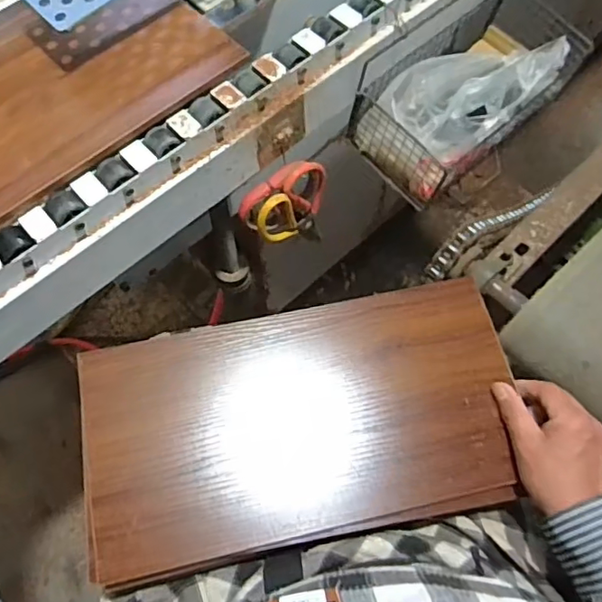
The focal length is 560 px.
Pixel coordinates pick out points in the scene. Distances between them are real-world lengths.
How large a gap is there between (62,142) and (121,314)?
3.296 feet

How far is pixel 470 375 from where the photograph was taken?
528mm

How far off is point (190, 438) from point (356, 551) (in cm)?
16.8

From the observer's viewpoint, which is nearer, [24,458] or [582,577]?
[582,577]

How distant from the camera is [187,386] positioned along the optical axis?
49.6 cm

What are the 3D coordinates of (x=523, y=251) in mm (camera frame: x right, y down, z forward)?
(304, -68, 778)

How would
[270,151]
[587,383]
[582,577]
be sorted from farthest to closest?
[587,383] > [270,151] > [582,577]

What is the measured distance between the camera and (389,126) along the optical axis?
0.610 metres

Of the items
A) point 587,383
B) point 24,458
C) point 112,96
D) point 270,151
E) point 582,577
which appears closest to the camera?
point 582,577

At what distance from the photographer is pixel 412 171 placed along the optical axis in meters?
0.631

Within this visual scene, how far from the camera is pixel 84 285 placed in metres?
0.540

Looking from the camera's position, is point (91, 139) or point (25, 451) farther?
point (25, 451)

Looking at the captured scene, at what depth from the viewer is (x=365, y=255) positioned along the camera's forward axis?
1524mm

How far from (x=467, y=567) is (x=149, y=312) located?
111.2 cm

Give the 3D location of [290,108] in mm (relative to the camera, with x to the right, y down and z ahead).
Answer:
(-11, -188, 549)

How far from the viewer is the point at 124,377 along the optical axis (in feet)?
1.614

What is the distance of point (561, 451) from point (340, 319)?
214mm

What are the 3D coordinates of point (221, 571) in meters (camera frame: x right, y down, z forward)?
(-0.069, 0.234, 0.489)

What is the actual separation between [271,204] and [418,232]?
101.5 cm

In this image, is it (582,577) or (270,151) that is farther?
(270,151)

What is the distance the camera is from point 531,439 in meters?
0.478

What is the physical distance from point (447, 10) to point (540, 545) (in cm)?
56.2

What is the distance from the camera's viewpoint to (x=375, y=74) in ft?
1.987
